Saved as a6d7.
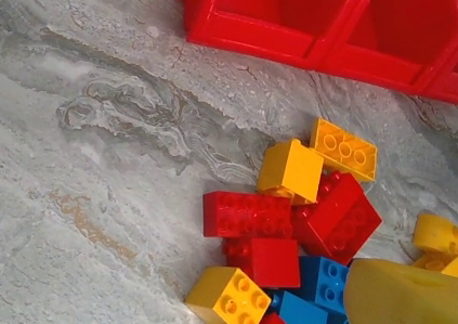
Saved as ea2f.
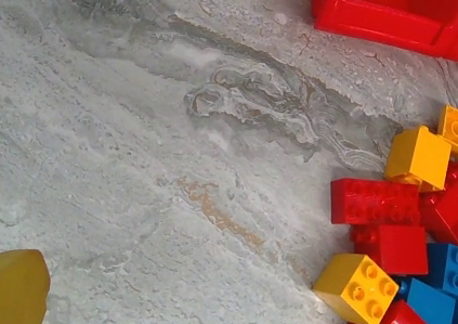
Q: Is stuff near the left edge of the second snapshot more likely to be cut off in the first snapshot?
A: Yes
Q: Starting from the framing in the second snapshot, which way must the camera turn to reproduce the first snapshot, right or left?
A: Right
